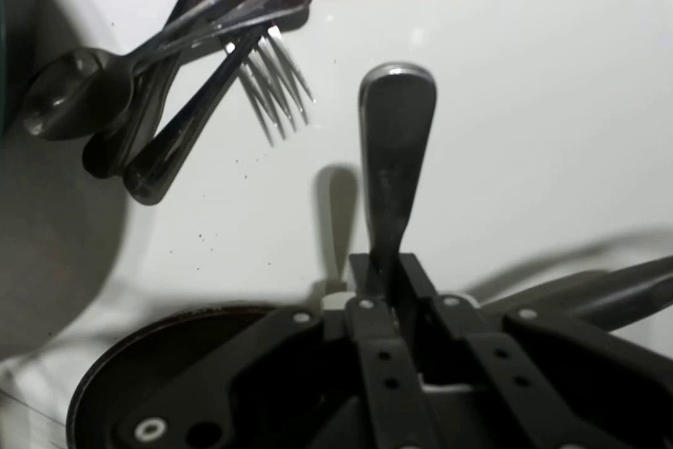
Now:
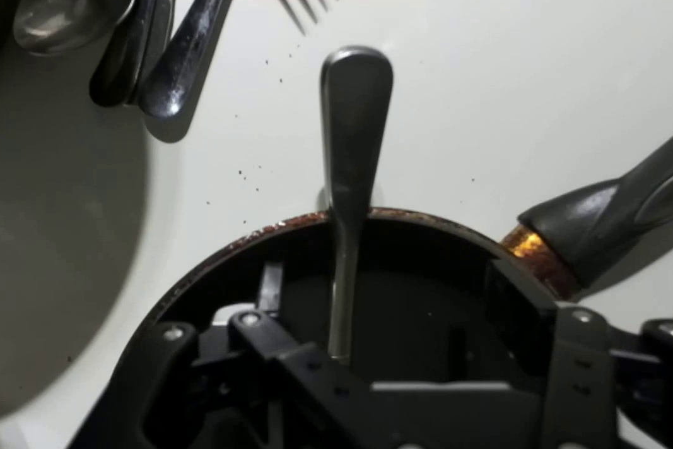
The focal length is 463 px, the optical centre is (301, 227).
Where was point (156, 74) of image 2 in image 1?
[140, 162]
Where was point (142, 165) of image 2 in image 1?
[121, 218]
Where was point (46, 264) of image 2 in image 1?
[37, 272]
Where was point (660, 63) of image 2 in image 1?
[546, 219]
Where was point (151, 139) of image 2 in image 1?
[131, 200]
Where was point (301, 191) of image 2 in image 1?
[247, 256]
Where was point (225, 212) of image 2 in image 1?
[184, 261]
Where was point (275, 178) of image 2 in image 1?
[227, 245]
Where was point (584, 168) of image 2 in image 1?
[464, 277]
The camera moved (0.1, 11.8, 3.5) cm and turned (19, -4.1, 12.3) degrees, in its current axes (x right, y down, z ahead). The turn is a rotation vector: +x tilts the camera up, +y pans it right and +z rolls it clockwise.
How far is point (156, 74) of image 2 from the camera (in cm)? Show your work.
Same point in image 1: (140, 162)
Lens distortion: small
Corrected for the turn = (140, 162) rotated by (-19, 4.1, -12.3) degrees = (180, 348)
Parallax in y = 348 - 74 = 274 px
Pixels from centre = 348 - 227 = 121 px
Depth = (focal length * move down - pixels from centre * move ahead) / parallax = (463 * 11.8 - 121 * 3.5) / 274 = (5463.4 - 423.5) / 274 = 5039.9 / 274 = 18.4 cm
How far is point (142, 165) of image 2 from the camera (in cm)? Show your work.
Same point in image 1: (121, 218)
Lens distortion: small
Corrected for the turn = (121, 218) rotated by (-19, 4.1, -12.3) degrees = (167, 411)
Parallax in y = 411 - 165 = 246 px
Pixels from centre = 411 - 227 = 184 px
Depth = (focal length * move down - pixels from centre * move ahead) / parallax = (463 * 11.8 - 184 * 3.5) / 246 = (5463.4 - 644) / 246 = 4819.4 / 246 = 19.6 cm
